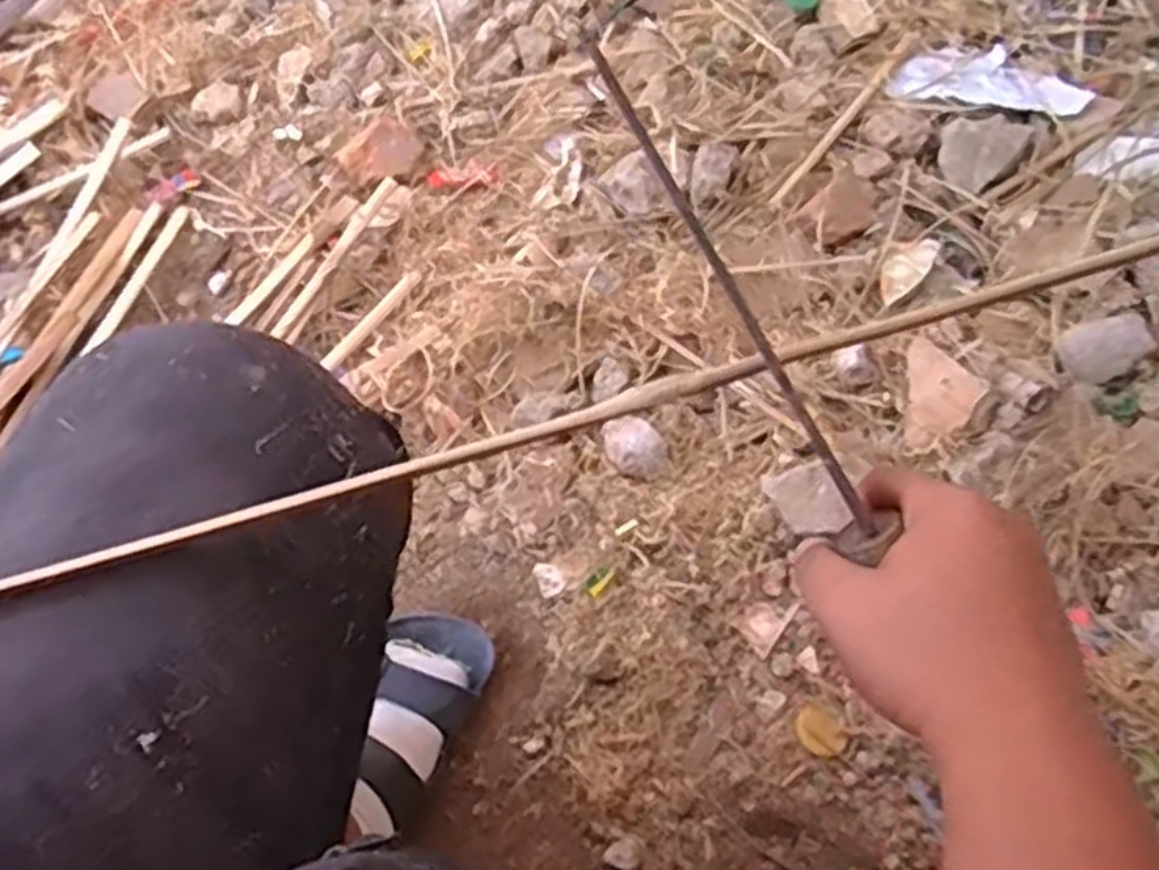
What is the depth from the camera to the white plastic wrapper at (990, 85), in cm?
95.7
